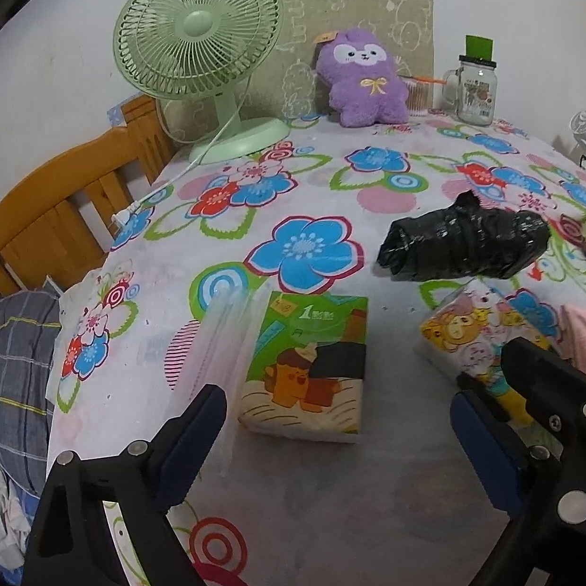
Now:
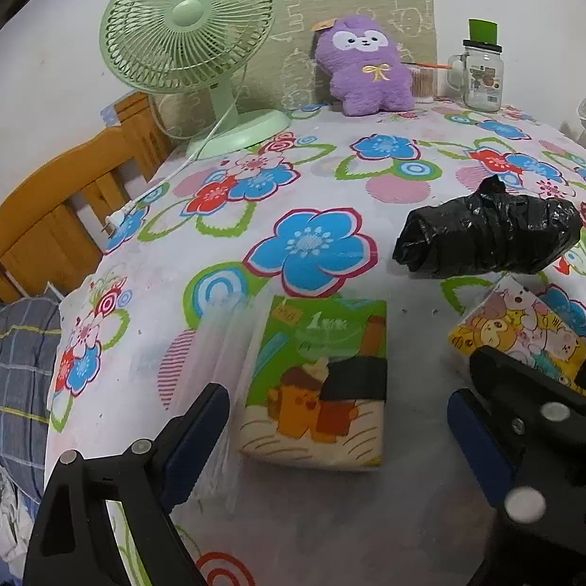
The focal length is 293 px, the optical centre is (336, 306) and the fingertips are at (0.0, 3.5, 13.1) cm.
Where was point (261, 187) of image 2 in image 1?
[261, 194]
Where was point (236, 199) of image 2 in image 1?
[238, 205]
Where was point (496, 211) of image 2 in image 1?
[470, 222]
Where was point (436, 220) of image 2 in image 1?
[414, 230]
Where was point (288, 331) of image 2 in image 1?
[284, 320]
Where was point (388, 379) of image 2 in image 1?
[366, 361]
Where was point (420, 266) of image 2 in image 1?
[400, 270]
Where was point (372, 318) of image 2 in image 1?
[355, 311]
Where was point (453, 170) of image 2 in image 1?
[440, 183]
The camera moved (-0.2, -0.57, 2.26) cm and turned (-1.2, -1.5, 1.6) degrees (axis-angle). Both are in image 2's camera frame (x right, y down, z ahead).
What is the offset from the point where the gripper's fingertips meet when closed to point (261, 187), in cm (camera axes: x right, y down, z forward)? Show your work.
Match in image 1: (261, 194)
Lens distortion: too large to triangulate
Estimated depth ≈ 25.6 cm
Right of the camera ≈ -7.1 cm
Down from the camera ≈ -11.4 cm
From the fingertips = (right, down, depth) − fingertips = (-7.1, -11.4, 25.6) − (0.0, 3.5, 13.1) = (-7.1, -14.9, 12.5) cm
If I closed now, would that point be between the fingertips? no
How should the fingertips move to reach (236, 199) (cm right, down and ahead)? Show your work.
Match in image 1: (238, 205)
Lens distortion: too large to triangulate
Estimated depth ≈ 24.8 cm
Right of the camera ≈ -9.3 cm
Down from the camera ≈ -9.9 cm
From the fingertips = (right, down, depth) − fingertips = (-9.3, -9.9, 24.8) − (0.0, 3.5, 13.1) = (-9.3, -13.4, 11.7) cm
If I closed now, would that point be between the fingertips? no
